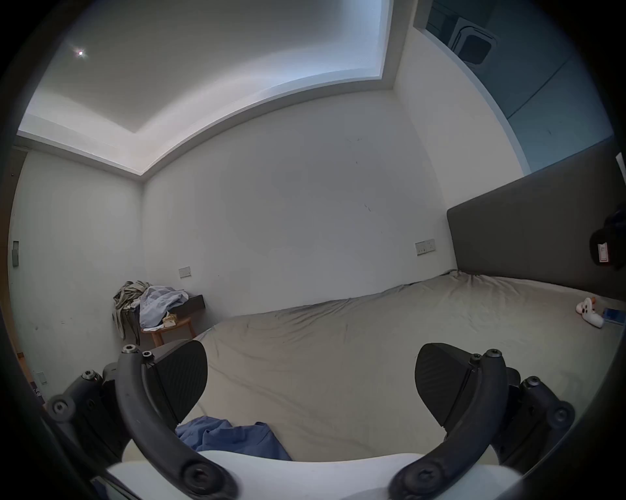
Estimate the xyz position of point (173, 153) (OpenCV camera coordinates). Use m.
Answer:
(-1.594, -1.120, 1.528)

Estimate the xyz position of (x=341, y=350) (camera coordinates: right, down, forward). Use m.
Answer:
(0.106, 0.373, 0.630)

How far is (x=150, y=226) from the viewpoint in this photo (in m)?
1.684

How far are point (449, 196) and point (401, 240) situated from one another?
54.5cm

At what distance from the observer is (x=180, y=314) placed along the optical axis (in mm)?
1125

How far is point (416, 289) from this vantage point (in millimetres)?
1114

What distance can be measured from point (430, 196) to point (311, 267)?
3.640 feet

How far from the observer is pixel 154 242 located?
5.451ft

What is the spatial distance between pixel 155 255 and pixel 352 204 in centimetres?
220.3

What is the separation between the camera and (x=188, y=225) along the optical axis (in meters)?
1.571

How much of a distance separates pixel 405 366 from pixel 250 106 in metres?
2.124

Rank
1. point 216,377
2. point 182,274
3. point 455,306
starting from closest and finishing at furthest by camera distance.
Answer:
point 216,377
point 455,306
point 182,274

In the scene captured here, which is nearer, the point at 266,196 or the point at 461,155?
the point at 461,155

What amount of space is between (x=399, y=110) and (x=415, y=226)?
113.7 centimetres

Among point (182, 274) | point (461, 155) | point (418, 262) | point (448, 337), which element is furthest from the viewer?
point (182, 274)

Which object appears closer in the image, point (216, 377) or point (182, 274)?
point (216, 377)

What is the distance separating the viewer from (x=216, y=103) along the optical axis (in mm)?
1448

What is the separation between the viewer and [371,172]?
133.3 cm

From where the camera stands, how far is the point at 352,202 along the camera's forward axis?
4.445ft

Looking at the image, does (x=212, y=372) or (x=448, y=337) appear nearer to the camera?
(x=448, y=337)

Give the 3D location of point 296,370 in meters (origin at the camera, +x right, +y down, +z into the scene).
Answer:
(-0.058, 0.406, 0.545)

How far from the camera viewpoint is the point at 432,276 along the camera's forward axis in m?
1.254

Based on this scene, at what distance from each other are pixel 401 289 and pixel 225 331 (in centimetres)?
124.9
